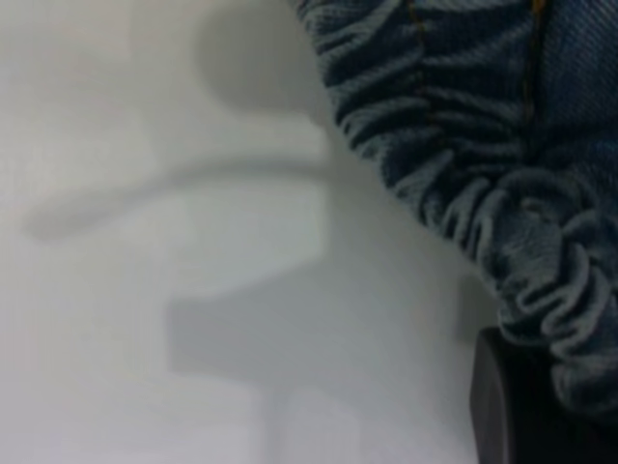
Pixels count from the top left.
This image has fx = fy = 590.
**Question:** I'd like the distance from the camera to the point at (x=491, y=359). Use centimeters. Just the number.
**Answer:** 11.6

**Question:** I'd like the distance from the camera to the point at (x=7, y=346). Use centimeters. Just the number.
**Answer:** 17.2

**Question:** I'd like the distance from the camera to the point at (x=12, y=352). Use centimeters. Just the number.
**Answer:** 17.2

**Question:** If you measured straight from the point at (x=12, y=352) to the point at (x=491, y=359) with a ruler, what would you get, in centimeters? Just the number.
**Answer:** 13.4

